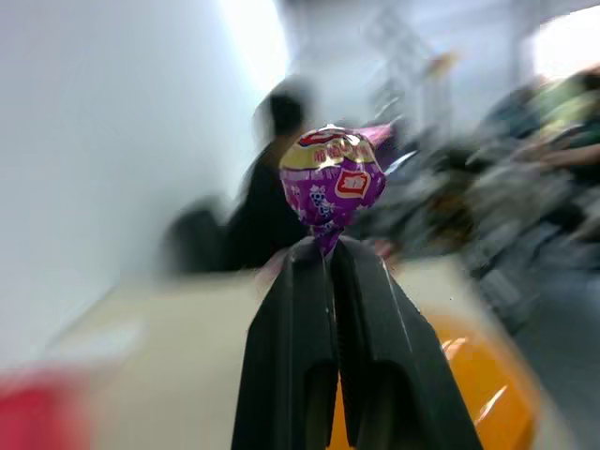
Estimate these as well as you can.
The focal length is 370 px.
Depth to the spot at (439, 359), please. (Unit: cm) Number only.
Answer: 6.3
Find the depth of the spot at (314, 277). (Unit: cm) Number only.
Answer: 7.5
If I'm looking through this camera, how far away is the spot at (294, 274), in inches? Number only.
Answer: 3.0
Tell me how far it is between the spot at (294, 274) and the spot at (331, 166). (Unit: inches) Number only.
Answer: 1.1
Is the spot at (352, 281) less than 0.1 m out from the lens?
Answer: Yes
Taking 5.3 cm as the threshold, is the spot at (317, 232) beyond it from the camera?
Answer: Yes
